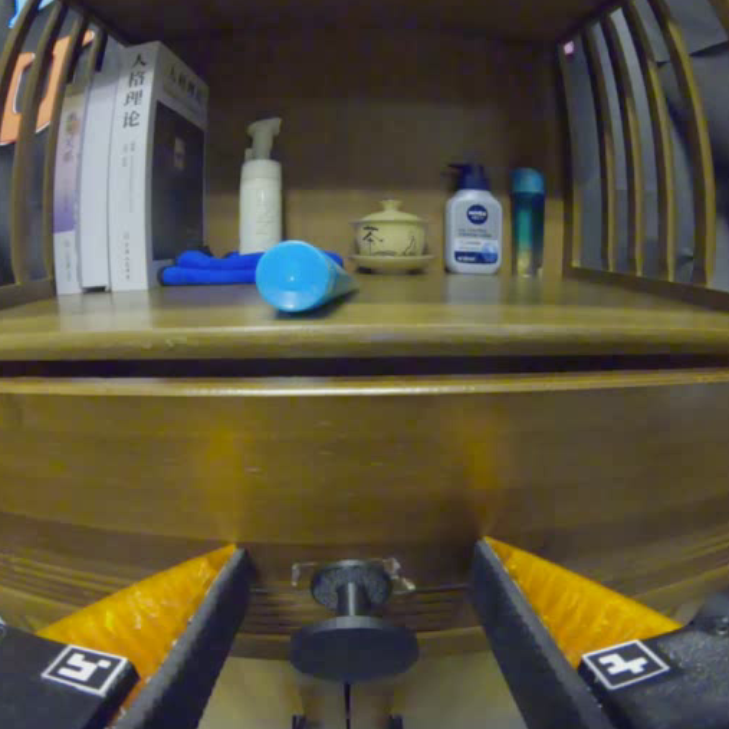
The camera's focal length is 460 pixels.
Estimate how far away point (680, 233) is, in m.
0.298
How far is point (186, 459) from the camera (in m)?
0.124
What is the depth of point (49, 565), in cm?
13.7
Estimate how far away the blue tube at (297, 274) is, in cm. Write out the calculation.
Real size ~ 3.1 cm
Opposite edges: (261, 291), (333, 259)
Size in the image = sqrt((333 - 261)**2 + (291 - 259)**2) = 79 px
Distance from the camera = focal length * real size / size in the image = 460 * 3.1 / 79 = 18.1 cm
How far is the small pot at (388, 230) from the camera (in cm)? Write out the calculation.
Real size ~ 6.9 cm
Opposite edges: (354, 228), (424, 228)
Size in the image = 424 - 354 = 70 px
Distance from the camera = focal length * real size / size in the image = 460 * 6.9 / 70 = 45.3 cm
